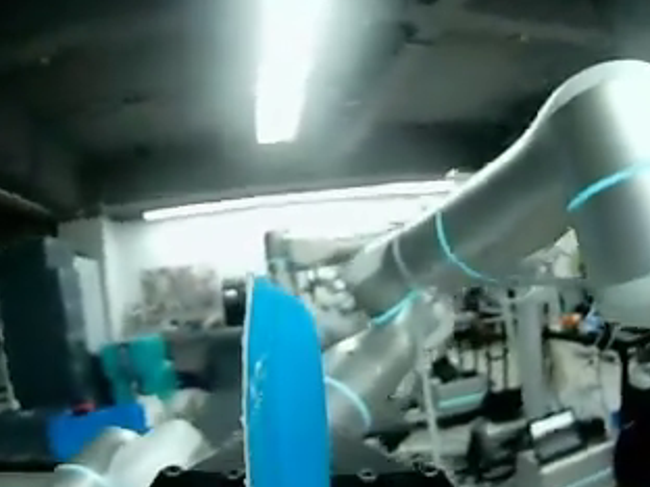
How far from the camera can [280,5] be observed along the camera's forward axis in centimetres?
184.5

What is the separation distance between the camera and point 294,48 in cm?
227.5

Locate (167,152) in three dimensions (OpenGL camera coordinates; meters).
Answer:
(-2.188, 1.302, -5.827)

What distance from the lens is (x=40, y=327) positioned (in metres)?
1.499

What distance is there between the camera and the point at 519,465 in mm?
1622

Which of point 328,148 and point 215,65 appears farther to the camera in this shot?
point 328,148

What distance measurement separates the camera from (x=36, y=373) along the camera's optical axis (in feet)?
4.823

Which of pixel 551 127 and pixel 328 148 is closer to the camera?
pixel 551 127

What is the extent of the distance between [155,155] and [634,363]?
5971 millimetres

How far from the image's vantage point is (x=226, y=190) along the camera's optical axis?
20.096ft

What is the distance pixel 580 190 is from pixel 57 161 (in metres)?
6.074

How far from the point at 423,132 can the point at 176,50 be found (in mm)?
3974

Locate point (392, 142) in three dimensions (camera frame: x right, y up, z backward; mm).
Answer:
(1000, 1496, -6340)

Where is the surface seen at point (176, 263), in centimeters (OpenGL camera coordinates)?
(-224.1, -28.0, -637.9)

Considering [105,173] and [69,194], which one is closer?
[69,194]

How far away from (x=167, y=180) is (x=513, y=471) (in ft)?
18.664

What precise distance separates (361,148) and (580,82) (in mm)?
6193

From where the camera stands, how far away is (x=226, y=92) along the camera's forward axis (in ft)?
14.357

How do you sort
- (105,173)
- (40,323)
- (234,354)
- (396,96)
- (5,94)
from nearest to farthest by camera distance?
1. (40,323)
2. (234,354)
3. (5,94)
4. (396,96)
5. (105,173)

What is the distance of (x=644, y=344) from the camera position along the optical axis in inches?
65.21

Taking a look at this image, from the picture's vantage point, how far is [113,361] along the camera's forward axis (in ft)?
5.772

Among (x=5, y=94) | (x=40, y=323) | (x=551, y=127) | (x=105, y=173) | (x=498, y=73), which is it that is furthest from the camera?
(x=105, y=173)

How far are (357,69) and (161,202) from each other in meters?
3.530
